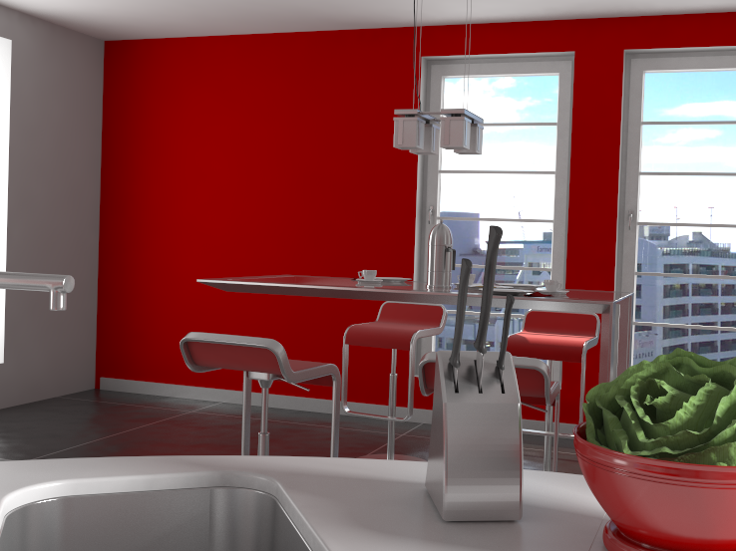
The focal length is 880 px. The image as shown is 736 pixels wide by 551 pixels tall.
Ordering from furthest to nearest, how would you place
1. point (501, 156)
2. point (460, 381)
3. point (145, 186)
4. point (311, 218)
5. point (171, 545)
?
1. point (145, 186)
2. point (311, 218)
3. point (501, 156)
4. point (171, 545)
5. point (460, 381)

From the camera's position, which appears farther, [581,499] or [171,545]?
[171,545]

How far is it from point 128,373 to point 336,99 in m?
2.56

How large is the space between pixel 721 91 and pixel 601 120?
2.37ft

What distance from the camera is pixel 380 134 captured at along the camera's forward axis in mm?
5877

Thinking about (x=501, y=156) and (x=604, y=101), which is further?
(x=501, y=156)

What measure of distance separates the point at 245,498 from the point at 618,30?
4787mm

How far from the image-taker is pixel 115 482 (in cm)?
113

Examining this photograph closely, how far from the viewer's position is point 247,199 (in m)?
6.27

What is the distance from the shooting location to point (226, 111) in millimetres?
6309

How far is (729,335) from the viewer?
17.1ft

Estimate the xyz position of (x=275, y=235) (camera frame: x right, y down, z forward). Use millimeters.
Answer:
(-637, -278, 6188)

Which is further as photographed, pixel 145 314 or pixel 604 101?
pixel 145 314

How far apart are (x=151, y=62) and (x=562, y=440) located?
156 inches

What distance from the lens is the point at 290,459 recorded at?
124cm

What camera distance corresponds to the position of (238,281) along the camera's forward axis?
365cm

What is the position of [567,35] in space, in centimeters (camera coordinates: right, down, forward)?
(124, -149, 539)

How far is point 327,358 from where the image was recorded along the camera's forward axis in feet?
19.9

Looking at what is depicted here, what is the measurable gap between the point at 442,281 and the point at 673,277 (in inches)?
89.2

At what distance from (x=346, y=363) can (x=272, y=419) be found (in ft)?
4.51

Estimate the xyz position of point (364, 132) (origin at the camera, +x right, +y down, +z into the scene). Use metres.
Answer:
(-0.02, -0.96, 5.92)

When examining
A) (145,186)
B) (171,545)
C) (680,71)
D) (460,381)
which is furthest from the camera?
(145,186)

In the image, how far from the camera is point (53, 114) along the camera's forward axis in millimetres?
6243
